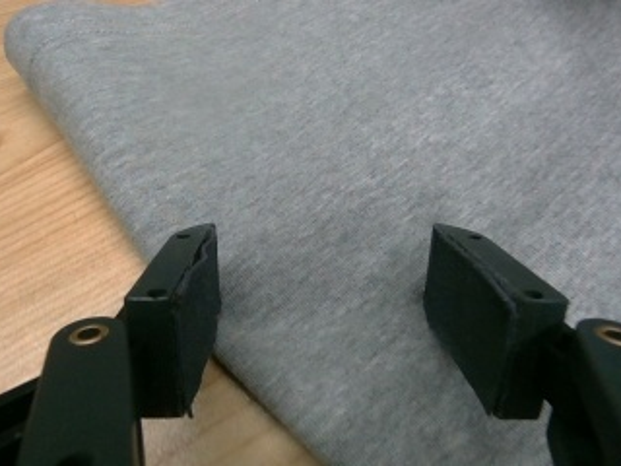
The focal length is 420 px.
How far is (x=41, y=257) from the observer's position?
11.2 centimetres

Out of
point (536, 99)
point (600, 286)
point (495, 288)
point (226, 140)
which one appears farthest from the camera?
point (536, 99)

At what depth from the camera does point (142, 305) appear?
0.212 feet

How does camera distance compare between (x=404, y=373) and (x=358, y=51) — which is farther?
(x=358, y=51)

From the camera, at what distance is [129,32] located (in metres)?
0.152

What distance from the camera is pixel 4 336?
0.329ft

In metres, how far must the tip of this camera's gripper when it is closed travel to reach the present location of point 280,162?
0.029

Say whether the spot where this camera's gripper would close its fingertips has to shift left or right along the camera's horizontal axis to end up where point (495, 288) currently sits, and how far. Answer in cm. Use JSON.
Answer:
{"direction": "right", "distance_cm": 3.0}

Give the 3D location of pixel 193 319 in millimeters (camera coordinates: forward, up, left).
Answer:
(73, -15, 21)

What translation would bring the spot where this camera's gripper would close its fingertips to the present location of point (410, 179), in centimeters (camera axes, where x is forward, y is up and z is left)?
(0.0, 2.2, -2.5)

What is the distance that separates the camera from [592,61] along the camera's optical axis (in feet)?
0.512

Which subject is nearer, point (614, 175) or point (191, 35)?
point (614, 175)

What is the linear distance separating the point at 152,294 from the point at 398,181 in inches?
2.81

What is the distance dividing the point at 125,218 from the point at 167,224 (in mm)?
13

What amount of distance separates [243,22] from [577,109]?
0.121 meters

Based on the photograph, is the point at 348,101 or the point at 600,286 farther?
the point at 348,101

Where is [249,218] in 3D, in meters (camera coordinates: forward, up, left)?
(0.101, 0.004, 0.015)

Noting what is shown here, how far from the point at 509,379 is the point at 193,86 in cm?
12.0

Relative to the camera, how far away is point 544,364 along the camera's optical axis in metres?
0.072

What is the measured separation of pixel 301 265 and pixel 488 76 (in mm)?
101

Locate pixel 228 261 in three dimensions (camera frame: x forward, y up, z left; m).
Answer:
(0.096, -0.006, 0.019)

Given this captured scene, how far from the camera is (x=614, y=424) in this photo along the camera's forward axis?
0.053 meters

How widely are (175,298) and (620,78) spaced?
0.534ft

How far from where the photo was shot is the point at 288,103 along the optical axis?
0.435 feet

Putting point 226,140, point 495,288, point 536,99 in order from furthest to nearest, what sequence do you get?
point 536,99 → point 226,140 → point 495,288

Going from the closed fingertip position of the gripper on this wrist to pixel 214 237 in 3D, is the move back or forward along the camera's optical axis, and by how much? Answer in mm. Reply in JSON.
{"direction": "back", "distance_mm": 27}

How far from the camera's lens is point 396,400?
0.084 metres
